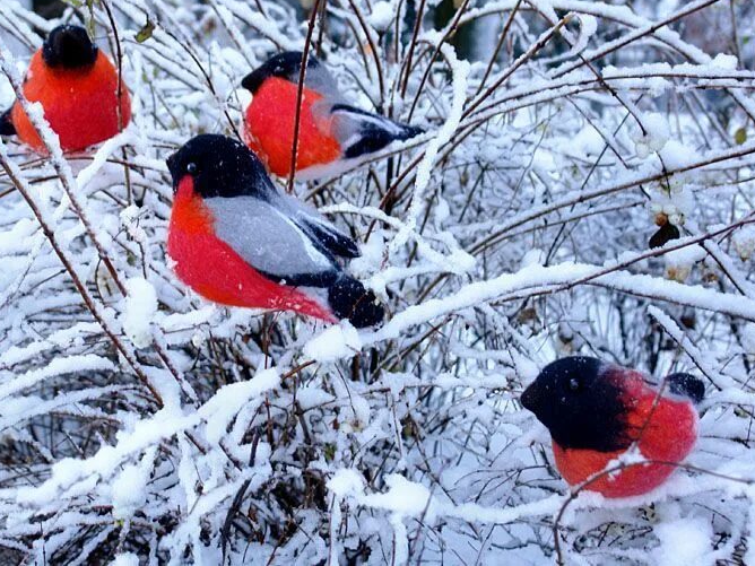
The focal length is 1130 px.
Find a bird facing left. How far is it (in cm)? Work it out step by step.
Location: (258, 238)
Opposite edges: (167, 162), (375, 324)
Size in the image = √((375 − 167)² + (324 − 162)²) = 264 px
Real size ≈ 14.0 cm
Distance from the camera = focal length × real size ÷ size in the image = 1130 × 14.0 ÷ 264 = 59.9 cm
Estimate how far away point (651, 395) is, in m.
0.559
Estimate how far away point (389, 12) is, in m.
0.824
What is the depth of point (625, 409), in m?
0.561
